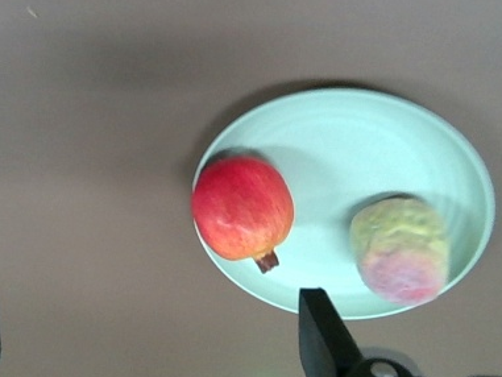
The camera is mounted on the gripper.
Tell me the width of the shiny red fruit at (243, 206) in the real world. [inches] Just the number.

3.0

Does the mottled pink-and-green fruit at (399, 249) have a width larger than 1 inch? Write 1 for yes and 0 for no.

1

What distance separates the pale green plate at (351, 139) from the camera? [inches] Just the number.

14.9

